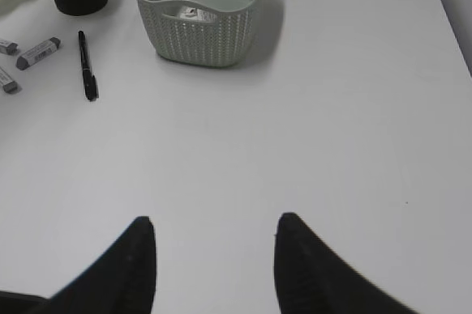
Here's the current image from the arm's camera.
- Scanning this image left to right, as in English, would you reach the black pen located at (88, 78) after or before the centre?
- Before
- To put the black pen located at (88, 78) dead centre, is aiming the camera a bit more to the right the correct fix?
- No
